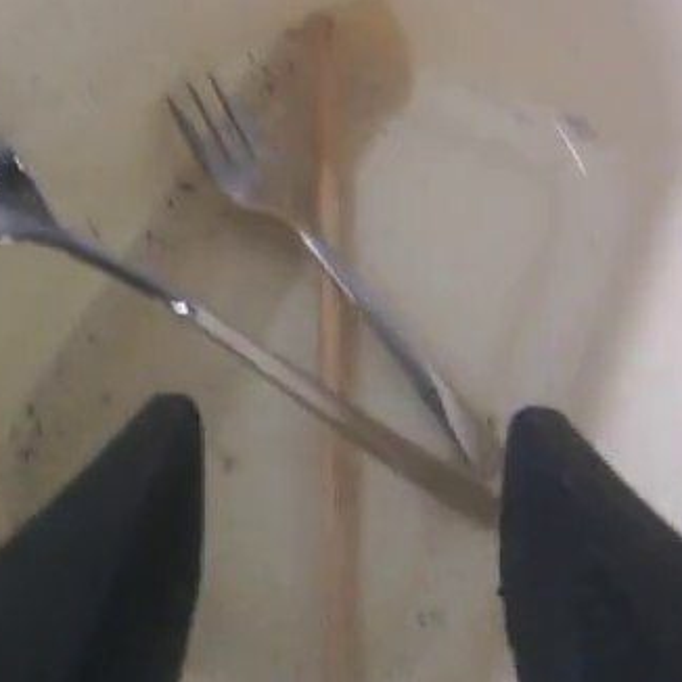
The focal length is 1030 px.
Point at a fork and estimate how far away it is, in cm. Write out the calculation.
Position in the image: (241, 168)
Endpoints: (193, 106), (494, 454)
Span in the image = √((494 − 193)² + (454 − 106)²) = 460 px
Real span ≈ 15.8 cm
Distance from the camera = focal length × real span ÷ span in the image = 1030 × 15.8 ÷ 460 = 35.4 cm
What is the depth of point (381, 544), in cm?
30.9
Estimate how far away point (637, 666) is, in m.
0.070
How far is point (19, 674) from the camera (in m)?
0.069
